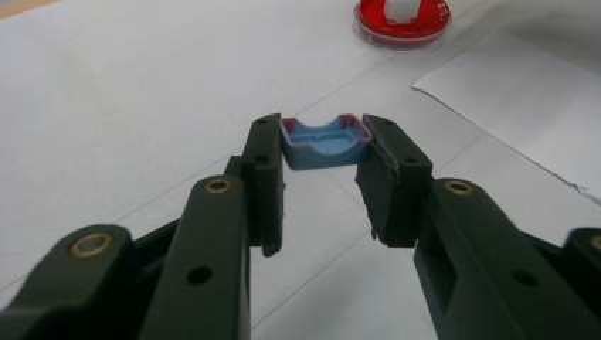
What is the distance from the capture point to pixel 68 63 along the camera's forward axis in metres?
0.255

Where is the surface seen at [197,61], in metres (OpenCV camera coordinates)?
(-0.082, -0.088, 0.249)

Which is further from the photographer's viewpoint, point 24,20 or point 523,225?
point 24,20

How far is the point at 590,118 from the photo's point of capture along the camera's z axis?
19.9 centimetres

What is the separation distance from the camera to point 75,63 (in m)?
0.254

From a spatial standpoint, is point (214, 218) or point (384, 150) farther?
point (384, 150)

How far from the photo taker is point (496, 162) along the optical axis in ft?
0.598

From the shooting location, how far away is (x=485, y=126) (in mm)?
198

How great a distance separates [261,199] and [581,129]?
22.2 centimetres

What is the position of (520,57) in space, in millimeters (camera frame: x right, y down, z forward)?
(173, -87, 237)

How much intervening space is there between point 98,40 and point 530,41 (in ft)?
1.213

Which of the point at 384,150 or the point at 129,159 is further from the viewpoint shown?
the point at 129,159

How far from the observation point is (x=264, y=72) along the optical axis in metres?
0.238

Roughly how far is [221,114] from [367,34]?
0.145 meters

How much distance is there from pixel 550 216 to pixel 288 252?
140 millimetres

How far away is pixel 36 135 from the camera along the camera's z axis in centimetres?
20.7

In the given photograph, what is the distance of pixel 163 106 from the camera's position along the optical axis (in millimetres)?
220

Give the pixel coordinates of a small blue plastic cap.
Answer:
(325, 142)
